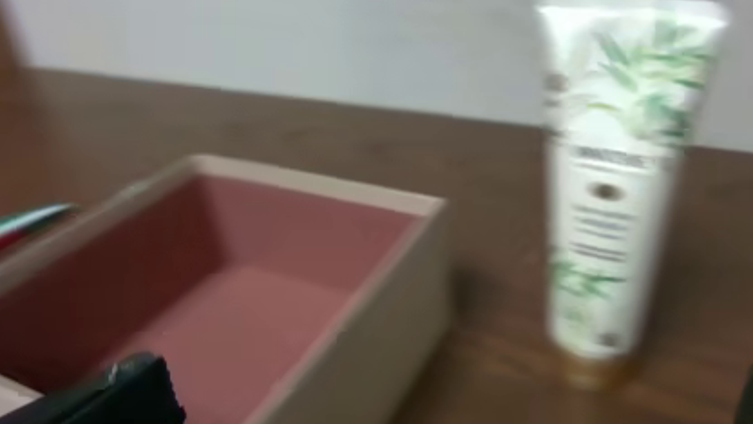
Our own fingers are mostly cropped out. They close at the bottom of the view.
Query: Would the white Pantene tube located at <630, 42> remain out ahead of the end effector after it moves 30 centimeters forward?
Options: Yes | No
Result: No
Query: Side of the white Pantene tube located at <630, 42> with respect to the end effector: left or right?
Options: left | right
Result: right
